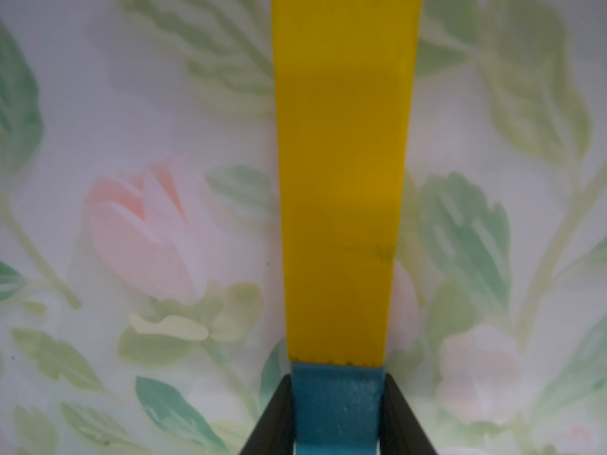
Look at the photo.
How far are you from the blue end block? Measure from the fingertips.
1.6 cm.
